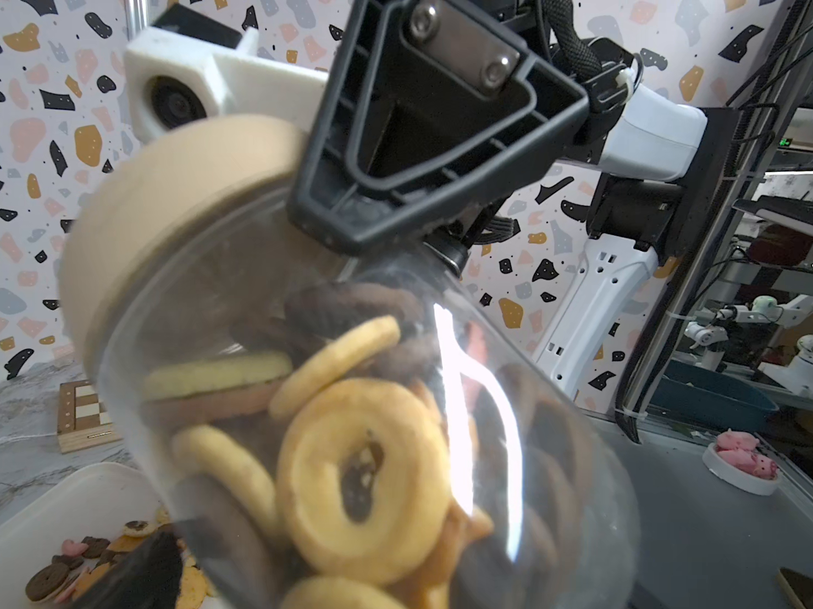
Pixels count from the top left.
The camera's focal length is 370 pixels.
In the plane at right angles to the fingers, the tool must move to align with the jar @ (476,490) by 18 mm to the right and 40 mm up.
